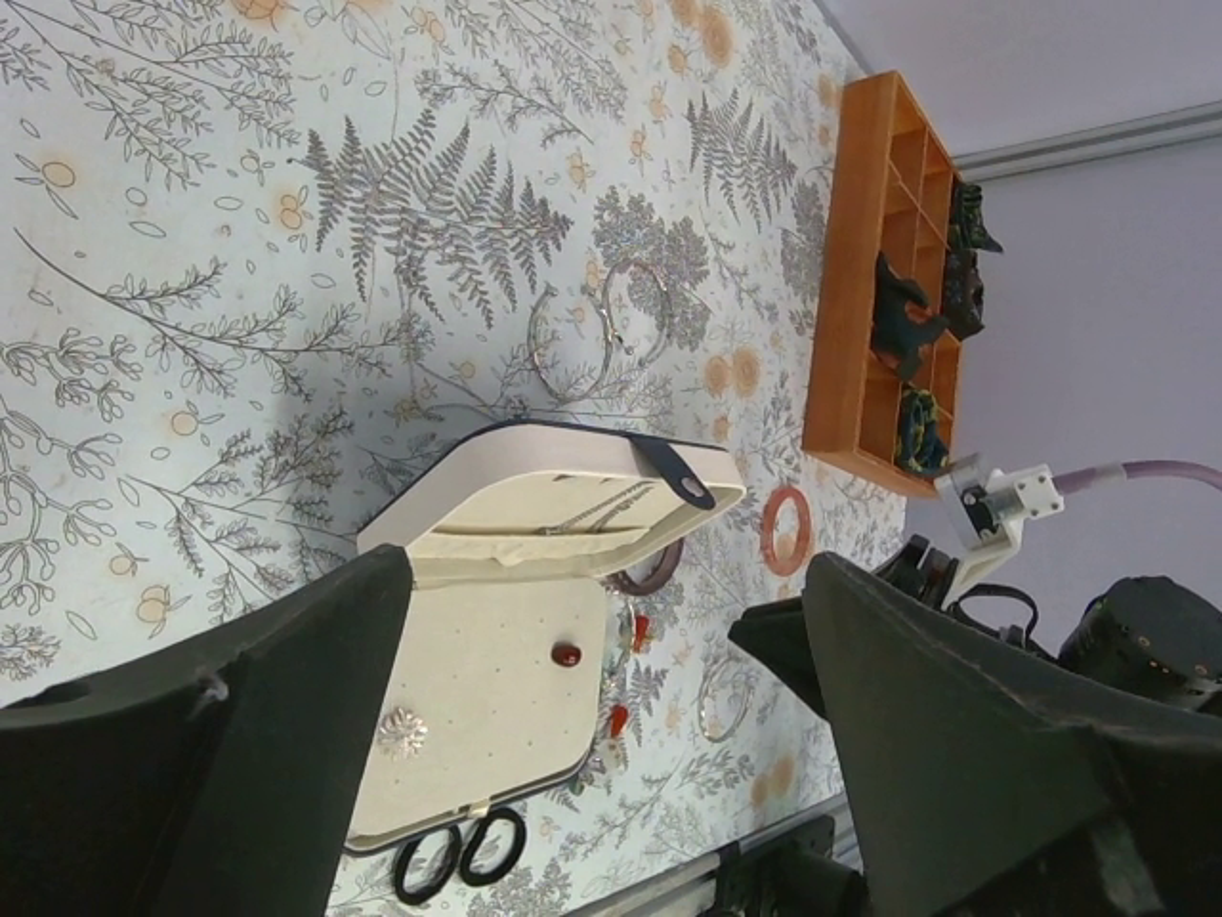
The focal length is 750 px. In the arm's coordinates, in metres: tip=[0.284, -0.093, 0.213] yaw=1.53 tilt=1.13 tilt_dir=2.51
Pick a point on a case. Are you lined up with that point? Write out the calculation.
Case: pixel (510, 530)
Spot straight below the gripper: (196, 509)
Error right in the image: about 0.110 m
Error up in the image: about -0.013 m
Image right, in the arm's axes = (cos(yaw), sin(yaw)) = (cos(1.53), sin(1.53)) = (0.041, 0.999)
Image up, in the arm's axes = (-sin(yaw), cos(yaw)) = (-0.999, 0.041)
Move = error right * image right + error up * image up = 0.110 * (0.041, 0.999) + (-0.013) * (-0.999, 0.041) = (0.017, 0.109) m
Target = tip + move = (0.284, -0.093) + (0.017, 0.109) = (0.301, 0.016) m
Distance to move = sqrt(0.017^2 + 0.109^2) = 0.110 m
Lined up (within 0.02 m)? 0.110 >= 0.02, so no
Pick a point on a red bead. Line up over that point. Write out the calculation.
Red bead: pixel (566, 654)
Spot straight below the gripper: (196, 509)
Error right in the image: about 0.159 m
Error up in the image: about -0.081 m
Image right, in the arm's axes = (cos(yaw), sin(yaw)) = (cos(1.53), sin(1.53)) = (0.041, 0.999)
Image up, in the arm's axes = (-sin(yaw), cos(yaw)) = (-0.999, 0.041)
Move = error right * image right + error up * image up = 0.159 * (0.041, 0.999) + (-0.081) * (-0.999, 0.041) = (0.087, 0.156) m
Target = tip + move = (0.284, -0.093) + (0.087, 0.156) = (0.371, 0.063) m
Distance to move = sqrt(0.087^2 + 0.156^2) = 0.179 m
Lined up to begin with (within 0.02 m)? 0.179 >= 0.02, so no
